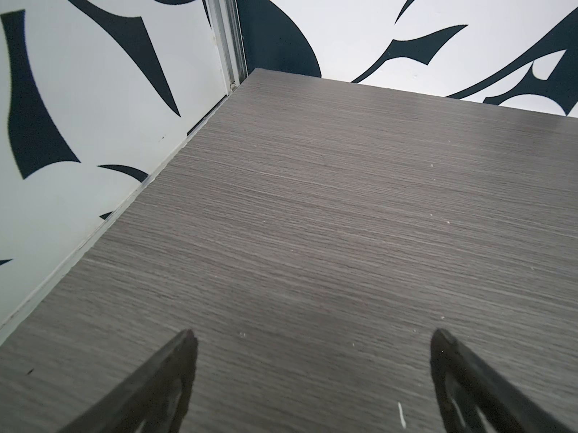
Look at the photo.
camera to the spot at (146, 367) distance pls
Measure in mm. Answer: 78mm
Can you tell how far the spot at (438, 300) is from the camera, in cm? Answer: 16.8cm
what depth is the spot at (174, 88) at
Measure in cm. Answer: 34.0cm
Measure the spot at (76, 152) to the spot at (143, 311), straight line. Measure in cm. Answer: 17.4cm
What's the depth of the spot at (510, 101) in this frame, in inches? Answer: 13.3in
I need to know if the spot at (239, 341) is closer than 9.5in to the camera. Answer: Yes
